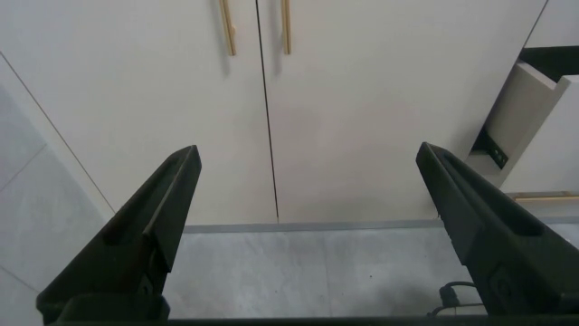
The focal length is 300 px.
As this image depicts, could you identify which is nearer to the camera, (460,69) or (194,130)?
(460,69)

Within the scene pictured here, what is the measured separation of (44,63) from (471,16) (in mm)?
625

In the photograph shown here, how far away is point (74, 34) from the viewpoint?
1.355 ft

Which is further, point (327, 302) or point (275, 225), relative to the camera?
point (275, 225)

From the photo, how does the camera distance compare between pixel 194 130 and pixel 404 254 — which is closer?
pixel 194 130

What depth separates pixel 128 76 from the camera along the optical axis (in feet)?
1.496

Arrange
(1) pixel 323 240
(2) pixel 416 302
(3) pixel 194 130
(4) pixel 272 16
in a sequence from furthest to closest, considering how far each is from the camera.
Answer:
(1) pixel 323 240
(2) pixel 416 302
(3) pixel 194 130
(4) pixel 272 16

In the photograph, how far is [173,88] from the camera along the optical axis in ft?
1.545

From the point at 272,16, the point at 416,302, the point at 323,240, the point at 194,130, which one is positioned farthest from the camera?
the point at 323,240

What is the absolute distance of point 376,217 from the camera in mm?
707

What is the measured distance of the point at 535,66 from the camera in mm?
458

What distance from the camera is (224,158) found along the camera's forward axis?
0.574 meters

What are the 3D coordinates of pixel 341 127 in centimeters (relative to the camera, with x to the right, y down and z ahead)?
(9.8, -6.9, 52.6)

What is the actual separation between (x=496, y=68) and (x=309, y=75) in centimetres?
29.2

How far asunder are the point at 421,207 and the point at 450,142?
0.637 feet

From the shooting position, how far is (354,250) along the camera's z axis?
0.769 metres

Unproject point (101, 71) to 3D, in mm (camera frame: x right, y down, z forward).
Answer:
(-283, -146, 450)

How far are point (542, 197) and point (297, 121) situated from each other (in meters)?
0.567

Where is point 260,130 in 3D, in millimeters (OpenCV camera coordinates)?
(-47, -63, 530)

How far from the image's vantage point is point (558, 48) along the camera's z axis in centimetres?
43.6

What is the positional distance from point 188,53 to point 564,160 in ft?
2.064

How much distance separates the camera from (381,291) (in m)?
0.696

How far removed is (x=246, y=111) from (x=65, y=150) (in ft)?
1.201
